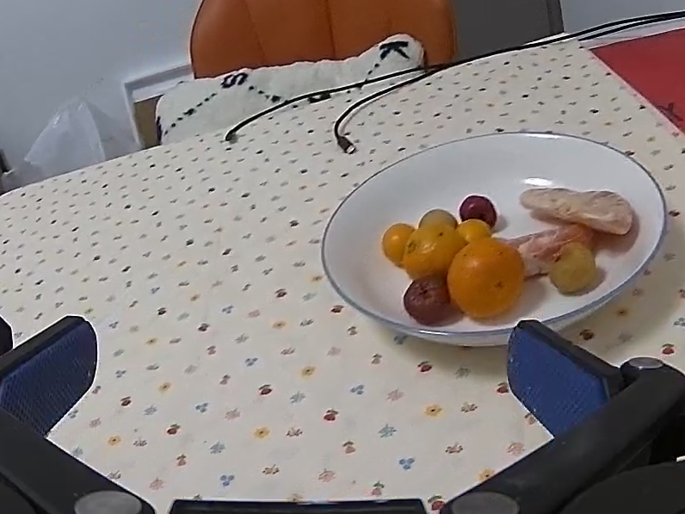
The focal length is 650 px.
In a list sorted by increasing x-coordinate, would an object exactly at the image centre come before or after the white plate at <502, 165>? Return JSON. Answer: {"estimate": "before"}
Which way should the camera pan to push the white plate at <502, 165> further from the centre of the view, left or right? Return JSON. Answer: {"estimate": "left"}
